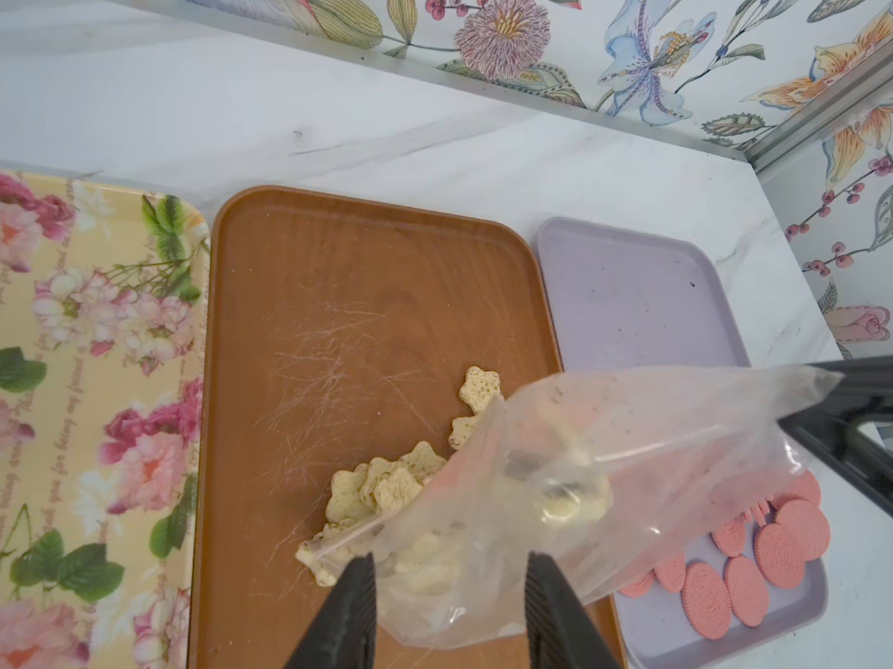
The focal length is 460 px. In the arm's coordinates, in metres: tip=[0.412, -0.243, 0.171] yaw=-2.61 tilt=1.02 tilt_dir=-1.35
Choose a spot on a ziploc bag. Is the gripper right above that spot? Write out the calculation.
Ziploc bag: at (620, 463)
Where the gripper would land: (312, 580)
Gap right in the image ≈ 0.033 m
Gap up in the image ≈ 0.023 m
Image right, in the arm's axes = (cos(yaw), sin(yaw)) = (cos(-2.61), sin(-2.61)) = (-0.862, -0.507)
Image up, in the arm's axes = (-sin(yaw), cos(yaw)) = (0.507, -0.862)
Move = gap right × image right + gap up × image up = 0.033 × (-0.862, -0.507) + 0.023 × (0.507, -0.862) = (-0.017, -0.037) m
New position = tip + move = (0.412, -0.243) + (-0.017, -0.037) = (0.395, -0.280) m
Length of the move = √((-0.017)² + (-0.037)²) = 0.041 m
Lined up (within 0.02 m)? 0.041 ≥ 0.02, so no
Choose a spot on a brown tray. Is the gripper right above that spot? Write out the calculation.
Brown tray: at (359, 295)
Where the gripper would land: (312, 580)
Gap right in the image ≈ 0.008 m
Gap up in the image ≈ 0.147 m
Image right, in the arm's axes = (cos(yaw), sin(yaw)) = (cos(-2.61), sin(-2.61)) = (-0.862, -0.507)
Image up, in the arm's axes = (-sin(yaw), cos(yaw)) = (0.507, -0.862)
Move = gap right × image right + gap up × image up = 0.008 × (-0.862, -0.507) + 0.147 × (0.507, -0.862) = (0.068, -0.131) m
New position = tip + move = (0.412, -0.243) + (0.068, -0.131) = (0.480, -0.374) m
Length of the move = √(0.068² + (-0.131)²) = 0.148 m
Lined up (within 0.02 m)? 0.148 ≥ 0.02, so no
